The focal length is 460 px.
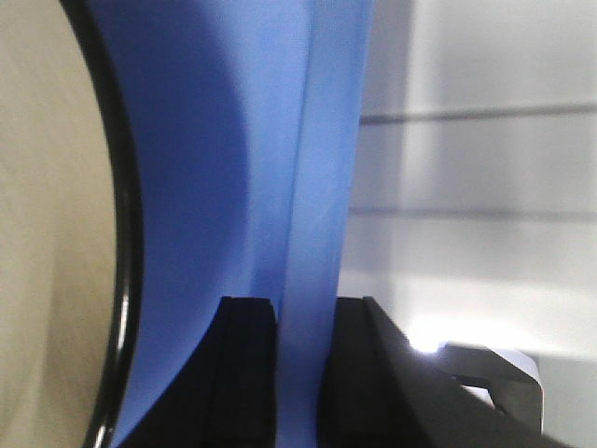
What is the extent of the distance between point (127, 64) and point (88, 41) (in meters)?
0.072

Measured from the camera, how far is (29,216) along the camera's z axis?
0.467 feet

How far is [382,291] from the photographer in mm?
193

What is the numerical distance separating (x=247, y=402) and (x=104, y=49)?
2.75 inches

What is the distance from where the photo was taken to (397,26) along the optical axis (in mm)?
185

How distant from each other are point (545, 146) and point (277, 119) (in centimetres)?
9.8

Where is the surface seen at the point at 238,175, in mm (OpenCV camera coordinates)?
(-21, -12, 164)

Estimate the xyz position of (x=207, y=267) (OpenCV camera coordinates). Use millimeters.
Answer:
(-31, 20, 160)

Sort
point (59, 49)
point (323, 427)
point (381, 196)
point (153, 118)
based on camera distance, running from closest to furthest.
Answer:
1. point (323, 427)
2. point (59, 49)
3. point (153, 118)
4. point (381, 196)

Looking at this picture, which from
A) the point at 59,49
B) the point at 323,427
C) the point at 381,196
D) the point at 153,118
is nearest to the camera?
the point at 323,427

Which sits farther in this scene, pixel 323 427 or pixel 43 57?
pixel 43 57

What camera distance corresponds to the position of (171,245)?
0.158 m

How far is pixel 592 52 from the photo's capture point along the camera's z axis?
6.38 inches

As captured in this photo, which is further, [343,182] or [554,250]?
[554,250]

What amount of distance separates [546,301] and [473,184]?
5.1 cm

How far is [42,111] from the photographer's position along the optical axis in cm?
13.3

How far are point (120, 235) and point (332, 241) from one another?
41mm

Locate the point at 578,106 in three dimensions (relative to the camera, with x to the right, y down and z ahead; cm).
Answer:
(10.0, -3.6, 16.5)

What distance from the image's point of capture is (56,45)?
119mm

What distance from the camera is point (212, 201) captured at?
0.534ft

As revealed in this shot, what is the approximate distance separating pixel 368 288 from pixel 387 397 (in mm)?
122

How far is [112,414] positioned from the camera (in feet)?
0.320
